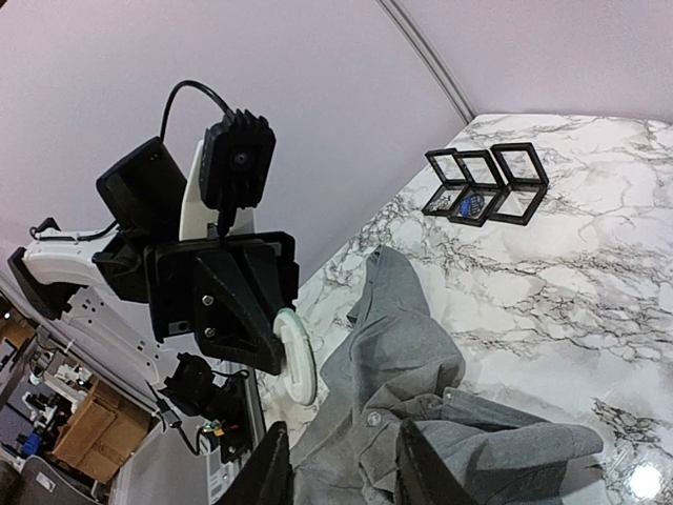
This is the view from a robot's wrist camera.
1. What's the camera depth reading for point <310, 36> in inches? Tell me briefly.
Around 24.3 inches.
2. Is point <335, 451> less than 30 inches from the camera?
yes
3. I need the actual distance from point <107, 371> to point <471, 35>, not the on-screen one. (Unit: inches) Tell me briefly.
Estimated: 41.3 inches.
4. How far away does point <554, 137> sit from the point where this was shot in inches? Answer in a sentence.
It's 19.2 inches away.
5. how far away is point <474, 114> from the camera in this shot
(Unit: inches) Tell me briefly.
Depth: 29.5 inches.
6. When you look at this photo, can you tell me which of the two, point <272, 16> or point <107, 371>, is positioned farther away from the camera that took it? Answer in a sentence.
Point <107, 371> lies farther out.
7. Give me the depth of point <471, 35>. (Unit: inches) Answer in a sentence.
It's about 21.6 inches away.
8. Can you measure point <335, 451> to point <474, 114> in inches? Tell me briefly.
About 29.1 inches, straight-line.
